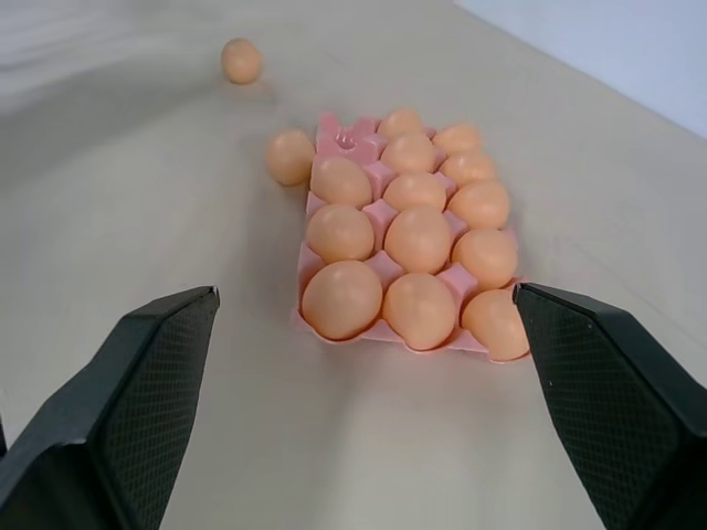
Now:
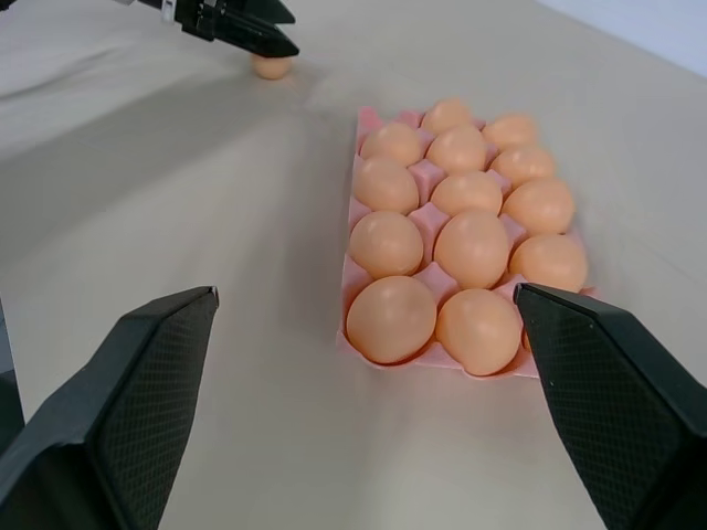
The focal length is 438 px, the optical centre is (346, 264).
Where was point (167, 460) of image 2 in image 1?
on the gripper
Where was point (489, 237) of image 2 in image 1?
[433, 230]
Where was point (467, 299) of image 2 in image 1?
[410, 282]
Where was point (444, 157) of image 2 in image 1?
[396, 159]
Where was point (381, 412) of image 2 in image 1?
[332, 383]
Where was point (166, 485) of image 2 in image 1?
on the gripper
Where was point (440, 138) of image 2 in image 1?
[393, 143]
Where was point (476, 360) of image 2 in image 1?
[417, 336]
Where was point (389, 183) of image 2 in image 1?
[345, 180]
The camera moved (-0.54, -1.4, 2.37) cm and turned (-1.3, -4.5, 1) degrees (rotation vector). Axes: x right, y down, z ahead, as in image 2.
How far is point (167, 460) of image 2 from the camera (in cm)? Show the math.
In image 1: it moves with the camera, so can't triangulate
Depth ≈ 7.2 cm
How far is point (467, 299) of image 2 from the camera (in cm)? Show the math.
In image 1: (410, 282)
Lens distortion: small
Without the rotation = (410, 282) rotated by (1.3, 4.5, -1) degrees = (446, 271)
Disparity in y = 271 − 299 = -28 px
Pixels from centre = 271 − 264 = 7 px
Depth = (focal length × move down − pixels from centre × move ahead) ÷ disparity = (438 × (-1.4) − 7 × 2.37) ÷ (-28) = (-613.2 − 16.59) ÷ (-28) = -629.79 ÷ (-28) = 22.5 cm
